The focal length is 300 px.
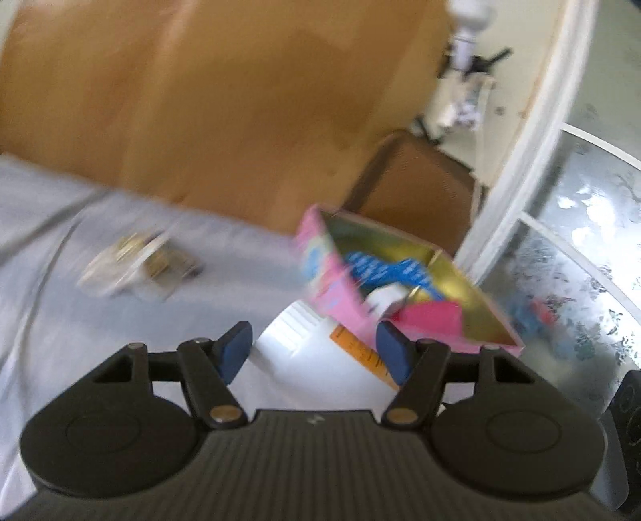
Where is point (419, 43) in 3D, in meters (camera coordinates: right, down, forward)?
(0.179, -0.370, 0.386)

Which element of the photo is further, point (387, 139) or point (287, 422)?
point (387, 139)

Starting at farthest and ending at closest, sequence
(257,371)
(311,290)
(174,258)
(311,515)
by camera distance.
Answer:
(311,290) → (174,258) → (257,371) → (311,515)

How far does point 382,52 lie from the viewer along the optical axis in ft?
1.25

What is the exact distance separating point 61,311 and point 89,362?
57mm

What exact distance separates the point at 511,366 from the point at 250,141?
436mm

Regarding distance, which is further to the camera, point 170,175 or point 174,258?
point 170,175

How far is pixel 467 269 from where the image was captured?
2.336ft

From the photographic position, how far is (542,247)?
54.8 centimetres

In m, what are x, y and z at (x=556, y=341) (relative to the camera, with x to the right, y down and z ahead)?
(0.536, 0.178, 0.482)

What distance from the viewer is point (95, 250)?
0.25 m

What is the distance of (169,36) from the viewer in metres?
0.28

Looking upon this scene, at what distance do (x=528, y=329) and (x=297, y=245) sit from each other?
565 mm

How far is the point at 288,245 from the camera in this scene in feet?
1.55

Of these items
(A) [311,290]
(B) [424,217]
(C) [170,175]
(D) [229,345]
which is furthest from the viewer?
(B) [424,217]

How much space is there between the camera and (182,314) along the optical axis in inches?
9.66

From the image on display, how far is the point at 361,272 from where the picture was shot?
1.485 feet

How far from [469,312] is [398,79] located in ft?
1.36

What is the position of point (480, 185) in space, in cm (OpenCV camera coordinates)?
(39.2, -17.6, 61.1)

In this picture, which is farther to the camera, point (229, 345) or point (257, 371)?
point (257, 371)

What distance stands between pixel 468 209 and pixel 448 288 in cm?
21.7

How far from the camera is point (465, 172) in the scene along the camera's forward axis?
0.57m

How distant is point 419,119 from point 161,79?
438mm
